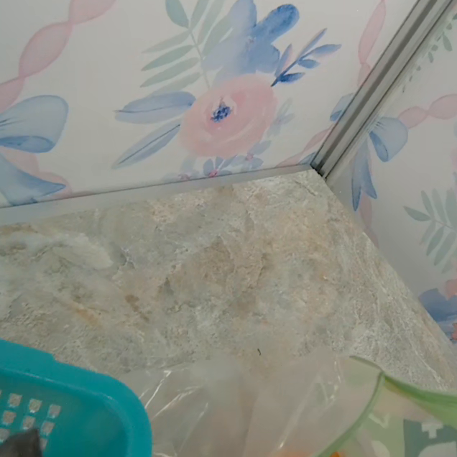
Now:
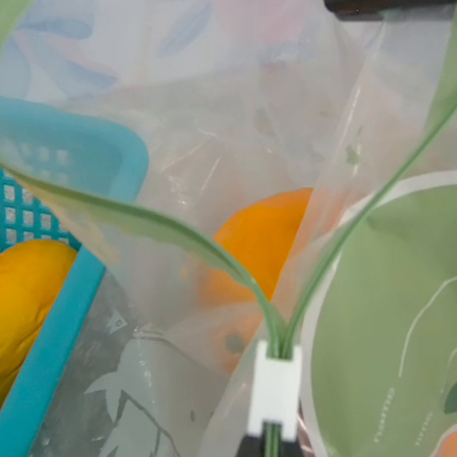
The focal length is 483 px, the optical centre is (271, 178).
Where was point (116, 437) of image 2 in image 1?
out of view
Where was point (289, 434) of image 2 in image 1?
moved
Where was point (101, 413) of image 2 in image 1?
out of view
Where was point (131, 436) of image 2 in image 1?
out of view
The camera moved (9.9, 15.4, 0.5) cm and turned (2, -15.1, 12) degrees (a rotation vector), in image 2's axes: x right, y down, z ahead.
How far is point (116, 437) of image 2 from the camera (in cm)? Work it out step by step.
In image 1: out of view, so can't triangulate
Depth by eye ≈ 25.3 cm
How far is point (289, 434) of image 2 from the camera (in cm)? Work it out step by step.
In image 1: it moved, so can't triangulate
Depth by eye ≈ 8.7 cm
